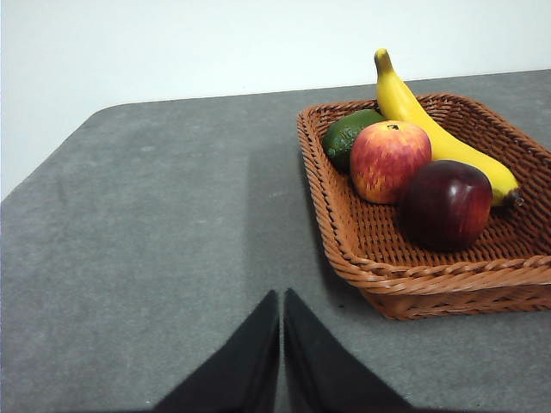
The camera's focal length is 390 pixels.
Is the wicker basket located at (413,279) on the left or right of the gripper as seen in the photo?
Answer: Right.
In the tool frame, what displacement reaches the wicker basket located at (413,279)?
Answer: Right: 6.9 centimetres, down: 3.8 centimetres and forward: 7.6 centimetres.
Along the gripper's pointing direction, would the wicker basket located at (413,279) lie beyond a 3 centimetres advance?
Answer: Yes.
